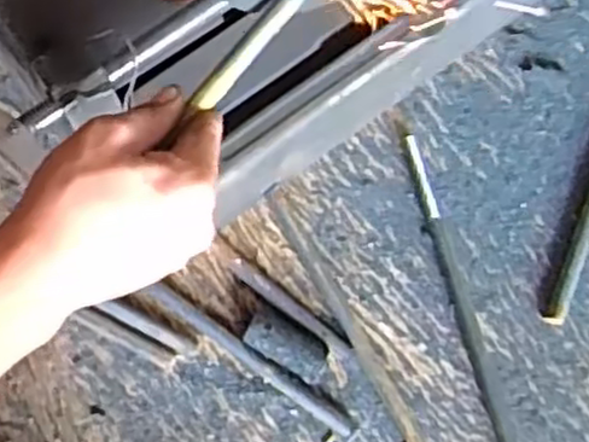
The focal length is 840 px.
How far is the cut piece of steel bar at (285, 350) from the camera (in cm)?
56.2
